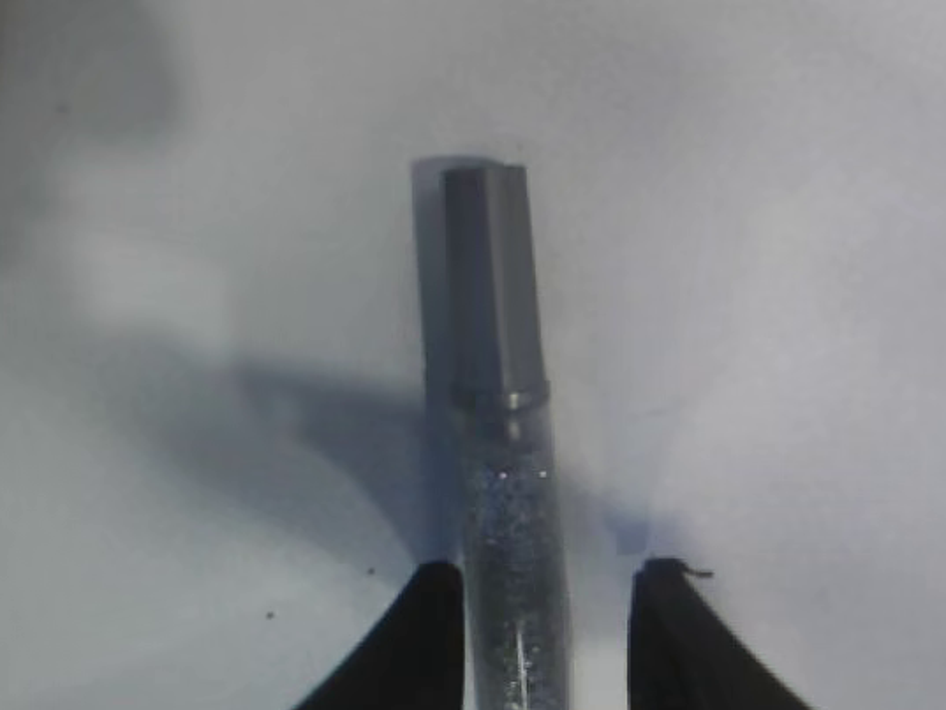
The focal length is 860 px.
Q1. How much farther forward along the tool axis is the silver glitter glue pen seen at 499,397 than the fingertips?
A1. 9 mm

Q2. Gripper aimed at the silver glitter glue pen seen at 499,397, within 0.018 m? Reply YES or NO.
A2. NO

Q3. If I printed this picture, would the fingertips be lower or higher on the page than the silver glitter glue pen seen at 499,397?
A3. lower

